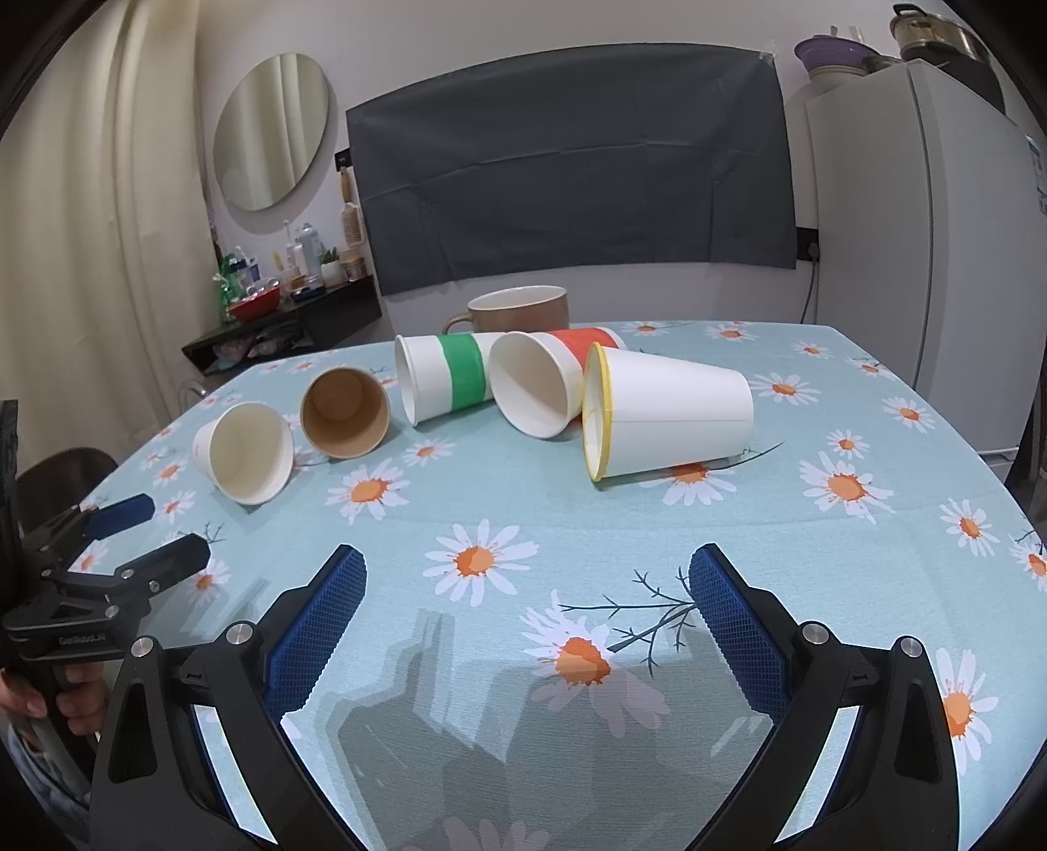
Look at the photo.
Looking through the camera, the brown cup at (x=521, y=308) is about 34 cm away.
Width-wise, the yellow-rimmed cup at (x=652, y=412) comes in at 6 cm.
The camera sees the yellow-rimmed cup at (x=652, y=412) at a depth of 19 cm.
